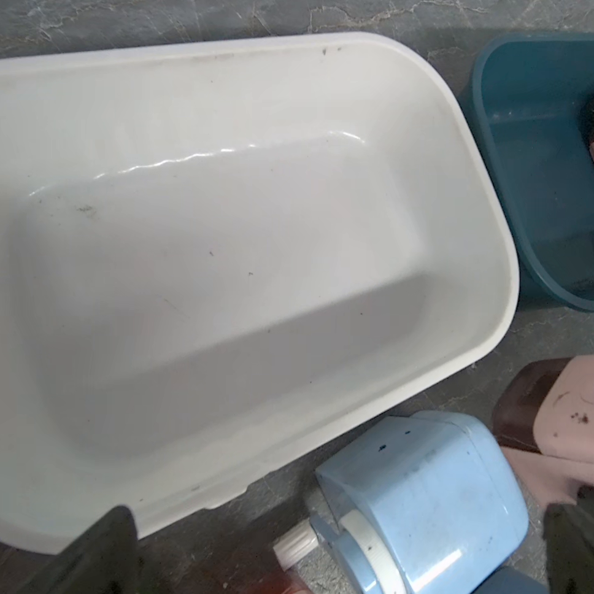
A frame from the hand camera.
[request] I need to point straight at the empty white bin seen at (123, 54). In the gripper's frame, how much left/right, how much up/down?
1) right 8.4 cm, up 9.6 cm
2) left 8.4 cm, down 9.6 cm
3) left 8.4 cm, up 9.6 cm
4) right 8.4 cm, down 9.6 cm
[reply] 3
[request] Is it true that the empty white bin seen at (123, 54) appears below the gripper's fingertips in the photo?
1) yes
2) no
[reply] 2
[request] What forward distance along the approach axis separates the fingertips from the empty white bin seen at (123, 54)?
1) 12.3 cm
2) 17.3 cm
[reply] 1
